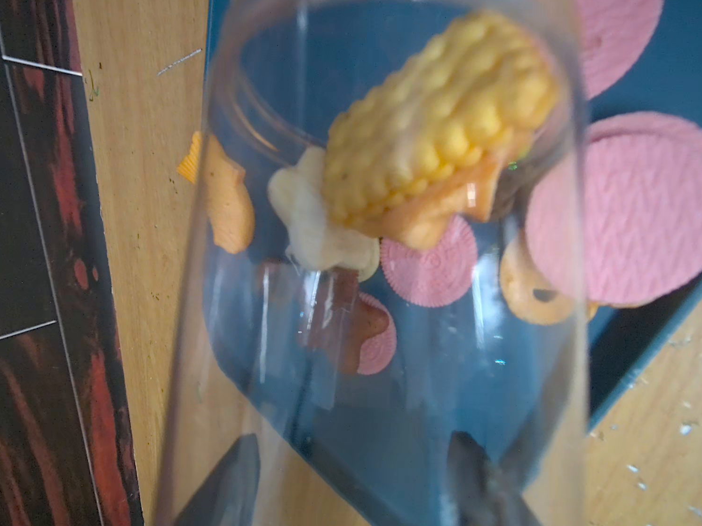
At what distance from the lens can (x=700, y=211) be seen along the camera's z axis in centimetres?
8.1

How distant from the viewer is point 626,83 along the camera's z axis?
0.302 ft

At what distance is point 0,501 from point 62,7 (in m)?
0.450

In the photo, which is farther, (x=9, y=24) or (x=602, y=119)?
(x=9, y=24)

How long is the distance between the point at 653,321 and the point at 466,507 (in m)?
0.085

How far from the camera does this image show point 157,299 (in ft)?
0.897

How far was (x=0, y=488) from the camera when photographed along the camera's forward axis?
0.317 m

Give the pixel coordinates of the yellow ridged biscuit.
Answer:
(438, 129)

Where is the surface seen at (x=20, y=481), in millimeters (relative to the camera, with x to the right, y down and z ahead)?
(-356, 220, 330)

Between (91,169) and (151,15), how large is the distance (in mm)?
176

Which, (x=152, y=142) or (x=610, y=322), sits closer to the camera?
(x=610, y=322)

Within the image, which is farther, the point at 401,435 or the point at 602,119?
the point at 401,435

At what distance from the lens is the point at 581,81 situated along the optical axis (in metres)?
0.097

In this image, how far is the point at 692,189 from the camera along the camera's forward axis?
81 mm

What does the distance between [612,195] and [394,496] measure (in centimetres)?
18.7

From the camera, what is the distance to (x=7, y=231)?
0.283 metres

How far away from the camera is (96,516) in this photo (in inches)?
16.25

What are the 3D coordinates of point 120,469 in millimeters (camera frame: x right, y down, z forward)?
(-317, 267, 424)
